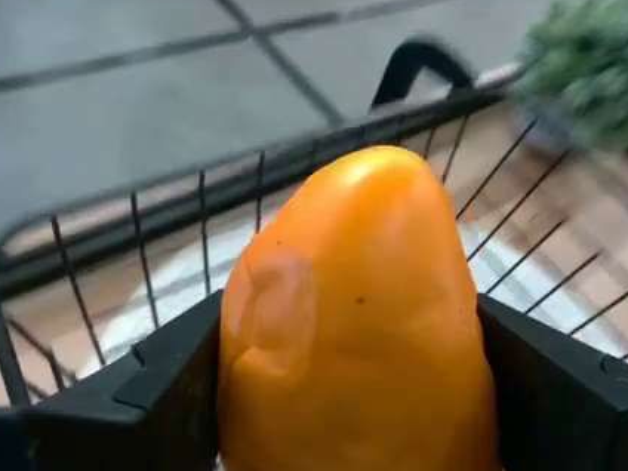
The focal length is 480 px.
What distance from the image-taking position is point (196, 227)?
0.332 m

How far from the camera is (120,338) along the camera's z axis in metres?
0.274

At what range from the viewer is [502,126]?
1.567 feet

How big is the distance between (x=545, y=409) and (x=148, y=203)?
294 millimetres

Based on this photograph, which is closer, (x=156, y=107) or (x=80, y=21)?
(x=156, y=107)

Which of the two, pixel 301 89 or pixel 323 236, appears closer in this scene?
pixel 323 236

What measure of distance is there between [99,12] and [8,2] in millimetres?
334

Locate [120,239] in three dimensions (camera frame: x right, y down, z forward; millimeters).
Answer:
(-122, 2, 303)

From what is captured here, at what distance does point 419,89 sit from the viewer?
18.81 inches

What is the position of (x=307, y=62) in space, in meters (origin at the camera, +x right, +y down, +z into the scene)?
(-0.028, -0.726, 2.012)

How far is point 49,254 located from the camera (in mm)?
287

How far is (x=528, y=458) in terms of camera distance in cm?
8.1

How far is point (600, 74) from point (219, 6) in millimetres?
2085

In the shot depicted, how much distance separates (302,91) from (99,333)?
5.727 feet

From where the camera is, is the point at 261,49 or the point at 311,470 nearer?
the point at 311,470

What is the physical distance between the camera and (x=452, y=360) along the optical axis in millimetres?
79

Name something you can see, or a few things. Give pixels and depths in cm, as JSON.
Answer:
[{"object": "orange mango", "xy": [356, 331], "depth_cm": 7.6}]

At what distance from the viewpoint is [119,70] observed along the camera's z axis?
5.757 feet
